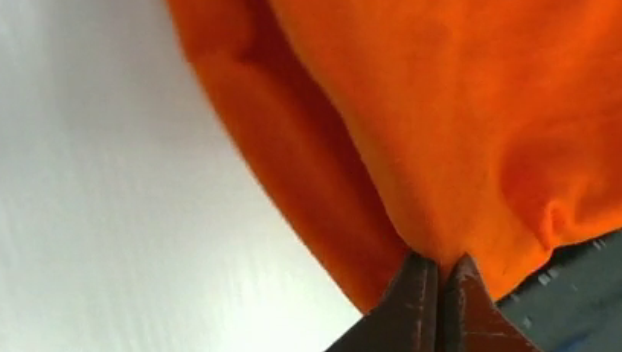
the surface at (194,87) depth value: 20 centimetres
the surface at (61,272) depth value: 20 centimetres
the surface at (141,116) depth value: 20 centimetres
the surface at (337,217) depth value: 16 centimetres
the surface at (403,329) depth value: 10 centimetres
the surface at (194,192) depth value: 21 centimetres
